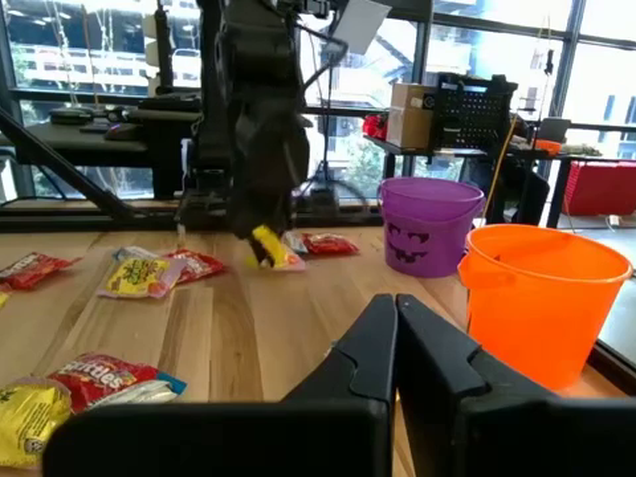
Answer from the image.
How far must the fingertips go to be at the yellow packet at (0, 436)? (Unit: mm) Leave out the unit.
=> 306
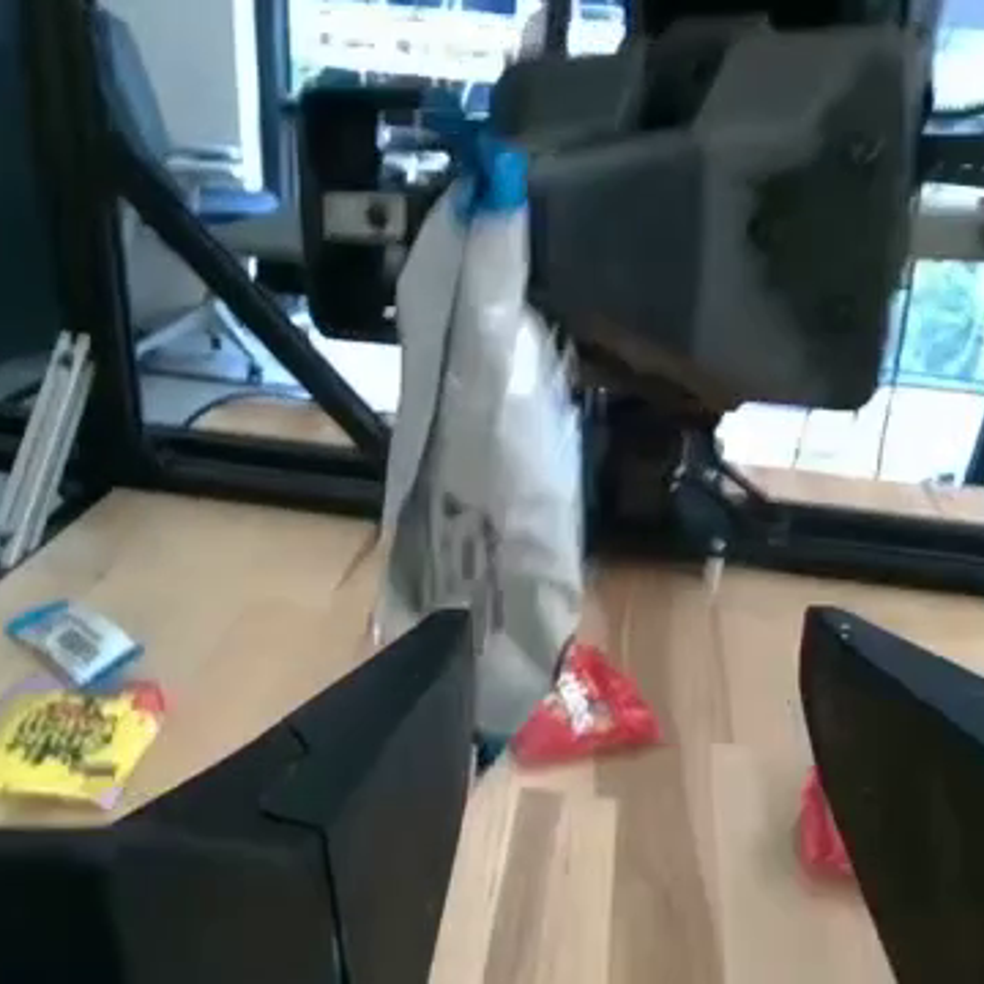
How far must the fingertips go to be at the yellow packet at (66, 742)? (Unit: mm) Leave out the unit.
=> 373
